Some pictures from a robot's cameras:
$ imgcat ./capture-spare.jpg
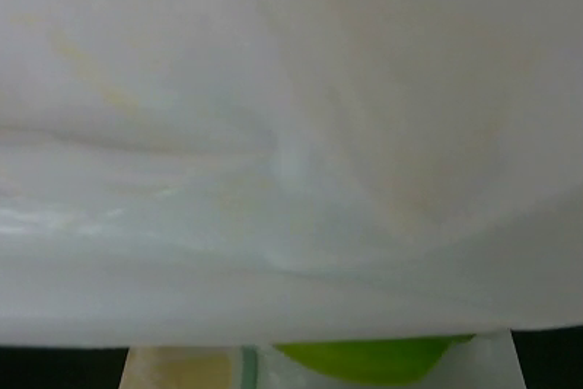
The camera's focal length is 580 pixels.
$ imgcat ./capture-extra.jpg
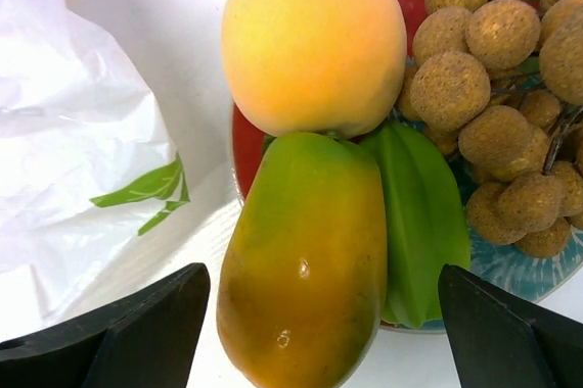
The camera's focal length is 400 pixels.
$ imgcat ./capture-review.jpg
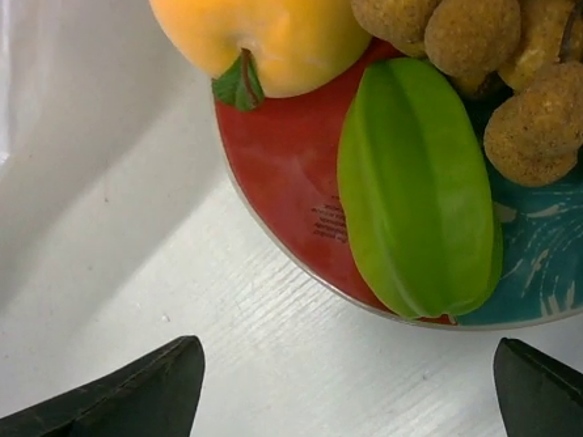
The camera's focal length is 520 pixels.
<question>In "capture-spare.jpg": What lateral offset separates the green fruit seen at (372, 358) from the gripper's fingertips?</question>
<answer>About 0.6 in right, I think.</answer>
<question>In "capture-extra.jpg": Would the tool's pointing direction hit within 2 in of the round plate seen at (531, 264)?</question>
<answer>no</answer>
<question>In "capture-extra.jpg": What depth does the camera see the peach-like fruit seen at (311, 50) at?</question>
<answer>It's roughly 5.1 in from the lens.</answer>
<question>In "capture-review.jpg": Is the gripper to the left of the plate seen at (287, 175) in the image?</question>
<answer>no</answer>
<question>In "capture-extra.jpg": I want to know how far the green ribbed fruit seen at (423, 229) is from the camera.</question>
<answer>Depth: 6.3 in.</answer>
